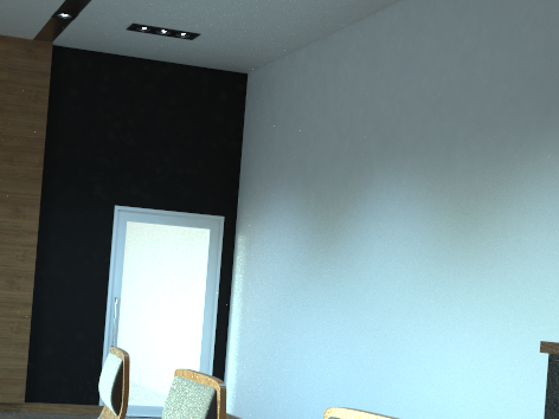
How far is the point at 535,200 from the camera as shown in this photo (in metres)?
6.52

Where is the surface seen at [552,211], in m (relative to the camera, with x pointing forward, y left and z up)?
(6.36, -1.60, -0.02)

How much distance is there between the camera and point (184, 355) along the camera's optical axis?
35.9ft

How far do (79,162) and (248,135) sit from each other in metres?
1.81

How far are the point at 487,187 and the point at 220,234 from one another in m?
4.59

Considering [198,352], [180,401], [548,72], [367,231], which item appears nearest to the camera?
[180,401]

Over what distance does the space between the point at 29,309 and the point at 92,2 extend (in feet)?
10.4

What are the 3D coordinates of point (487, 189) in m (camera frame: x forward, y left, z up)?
(7.00, -1.34, 0.12)

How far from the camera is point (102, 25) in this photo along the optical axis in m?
9.66

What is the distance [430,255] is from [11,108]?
15.7ft

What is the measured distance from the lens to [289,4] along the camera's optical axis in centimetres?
863

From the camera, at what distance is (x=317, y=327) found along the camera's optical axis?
9.11m

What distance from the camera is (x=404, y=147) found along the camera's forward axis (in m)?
8.07

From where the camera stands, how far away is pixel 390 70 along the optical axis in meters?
8.41

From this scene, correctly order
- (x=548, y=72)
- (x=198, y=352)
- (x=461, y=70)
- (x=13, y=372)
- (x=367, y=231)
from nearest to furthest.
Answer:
(x=548, y=72)
(x=461, y=70)
(x=367, y=231)
(x=13, y=372)
(x=198, y=352)

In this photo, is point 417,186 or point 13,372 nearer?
point 417,186

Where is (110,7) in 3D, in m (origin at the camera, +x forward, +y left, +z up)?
(9.03, 1.45, 1.73)

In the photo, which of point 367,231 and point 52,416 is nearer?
point 367,231

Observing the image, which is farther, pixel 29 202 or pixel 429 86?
pixel 29 202

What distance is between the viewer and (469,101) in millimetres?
7315

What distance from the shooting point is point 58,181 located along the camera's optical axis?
34.4ft

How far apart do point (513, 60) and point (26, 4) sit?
4.34 meters

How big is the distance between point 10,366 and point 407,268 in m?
4.40
